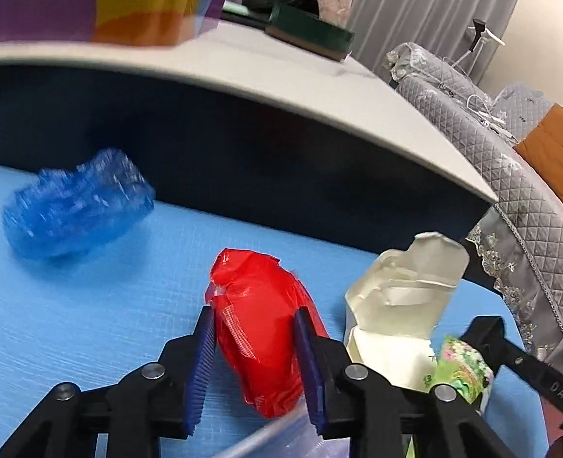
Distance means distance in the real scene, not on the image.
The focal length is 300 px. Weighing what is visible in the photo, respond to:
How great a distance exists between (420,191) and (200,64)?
0.176 metres

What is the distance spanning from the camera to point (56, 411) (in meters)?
0.048

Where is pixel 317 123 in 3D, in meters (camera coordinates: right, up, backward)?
(0.022, 0.063, -0.172)

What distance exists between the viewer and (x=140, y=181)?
0.153 m

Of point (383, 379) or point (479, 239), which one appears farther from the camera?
point (479, 239)

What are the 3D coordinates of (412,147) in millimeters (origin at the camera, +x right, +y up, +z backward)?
(94, 58, -197)

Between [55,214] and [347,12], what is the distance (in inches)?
29.24

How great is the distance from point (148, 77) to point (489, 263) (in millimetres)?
862

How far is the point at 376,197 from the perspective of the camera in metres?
0.209

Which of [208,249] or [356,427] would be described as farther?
[208,249]

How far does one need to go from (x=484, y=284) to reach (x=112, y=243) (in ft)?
2.814

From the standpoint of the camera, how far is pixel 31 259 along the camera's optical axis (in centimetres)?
12.7

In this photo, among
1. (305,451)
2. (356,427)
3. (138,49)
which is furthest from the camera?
(138,49)

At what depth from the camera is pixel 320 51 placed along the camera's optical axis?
0.402 meters

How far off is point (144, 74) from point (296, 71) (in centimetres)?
14.4

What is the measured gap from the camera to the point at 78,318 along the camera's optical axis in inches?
5.02

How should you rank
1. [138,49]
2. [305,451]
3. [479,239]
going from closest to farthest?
[305,451] < [138,49] < [479,239]

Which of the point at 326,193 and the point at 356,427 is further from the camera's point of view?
the point at 326,193

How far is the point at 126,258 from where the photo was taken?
0.165m

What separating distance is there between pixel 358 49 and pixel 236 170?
198.1 centimetres

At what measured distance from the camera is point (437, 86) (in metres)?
1.329

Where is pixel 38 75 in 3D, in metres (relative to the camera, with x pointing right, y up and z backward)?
(-0.155, 0.104, -0.129)

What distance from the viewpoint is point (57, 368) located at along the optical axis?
0.105 metres
